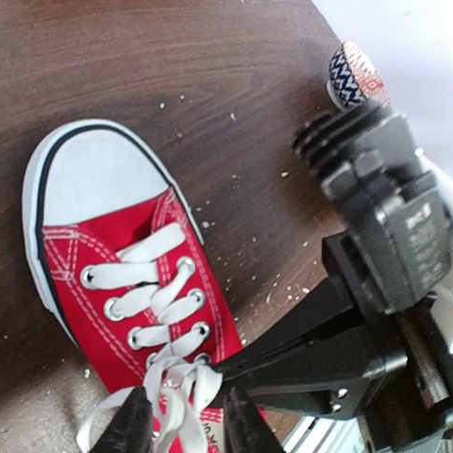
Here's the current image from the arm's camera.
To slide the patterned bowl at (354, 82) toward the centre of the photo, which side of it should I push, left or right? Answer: right
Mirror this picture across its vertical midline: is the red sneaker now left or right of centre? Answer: right
